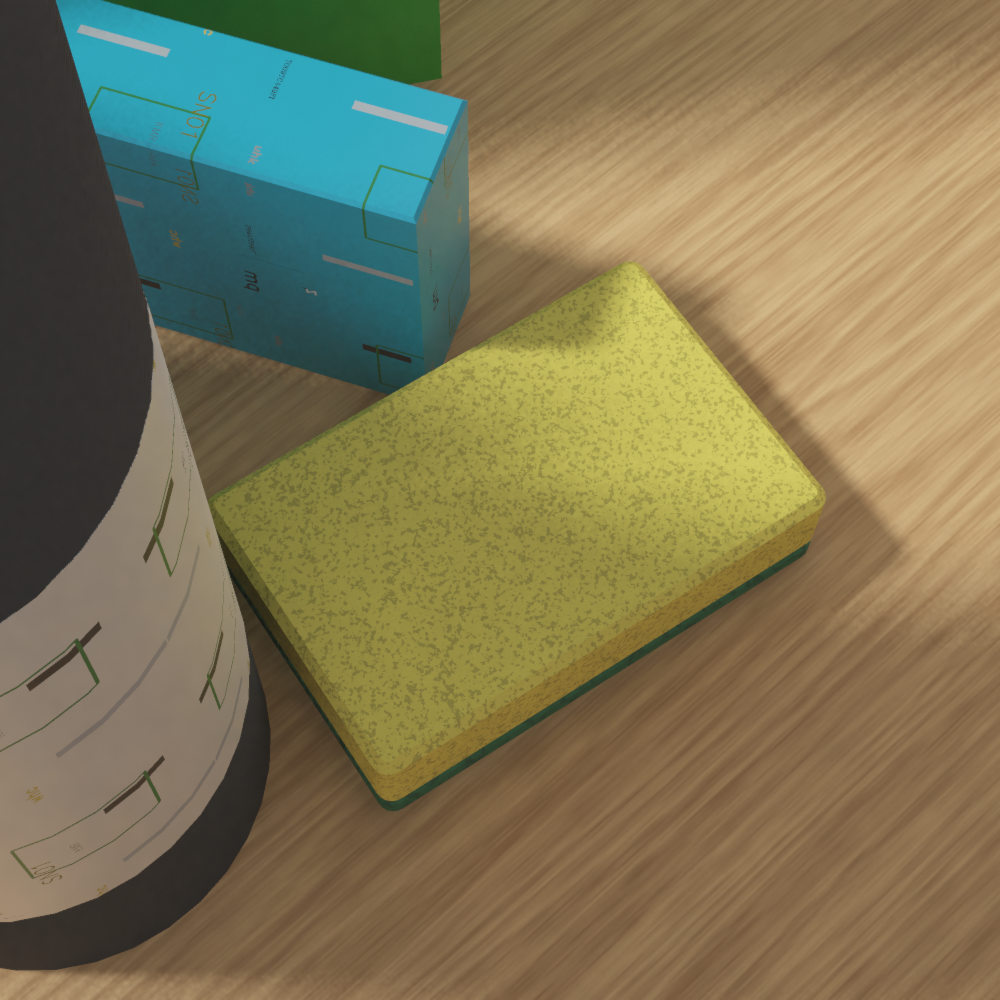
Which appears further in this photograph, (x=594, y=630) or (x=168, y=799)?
(x=594, y=630)

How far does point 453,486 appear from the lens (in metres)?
0.390

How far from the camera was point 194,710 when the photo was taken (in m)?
0.316

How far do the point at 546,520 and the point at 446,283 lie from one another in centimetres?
5.8

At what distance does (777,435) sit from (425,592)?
0.080 m

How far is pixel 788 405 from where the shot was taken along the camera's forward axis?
0.429 m

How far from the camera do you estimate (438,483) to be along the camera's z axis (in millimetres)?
390

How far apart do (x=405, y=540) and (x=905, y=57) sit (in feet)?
0.609

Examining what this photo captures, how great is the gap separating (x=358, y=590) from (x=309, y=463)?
0.030 m

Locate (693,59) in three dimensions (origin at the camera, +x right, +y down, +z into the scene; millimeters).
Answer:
(47, -107, 470)

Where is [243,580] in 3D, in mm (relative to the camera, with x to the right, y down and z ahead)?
(-52, 16, 393)

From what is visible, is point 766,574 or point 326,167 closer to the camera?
point 326,167

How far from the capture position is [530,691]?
0.375m

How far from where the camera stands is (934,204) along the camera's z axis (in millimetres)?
452

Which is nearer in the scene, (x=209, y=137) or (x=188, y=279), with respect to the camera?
(x=209, y=137)

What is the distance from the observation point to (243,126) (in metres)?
0.371

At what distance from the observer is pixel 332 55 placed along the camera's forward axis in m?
0.450
